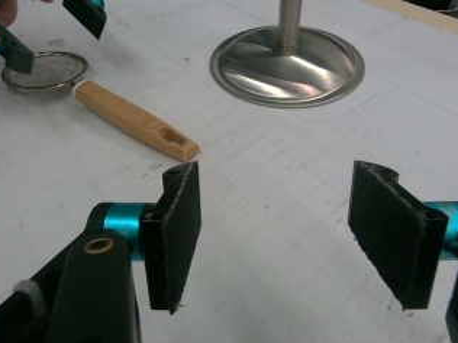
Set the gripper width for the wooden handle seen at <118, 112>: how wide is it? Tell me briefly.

The wooden handle seen at <118, 112> is roughly 2.2 centimetres across.

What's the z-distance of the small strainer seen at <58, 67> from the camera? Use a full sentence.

The scene depth at the small strainer seen at <58, 67> is 31.5 centimetres.

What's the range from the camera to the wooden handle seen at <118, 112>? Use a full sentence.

Along the camera's viewing axis, the wooden handle seen at <118, 112> is 23.9 centimetres out.

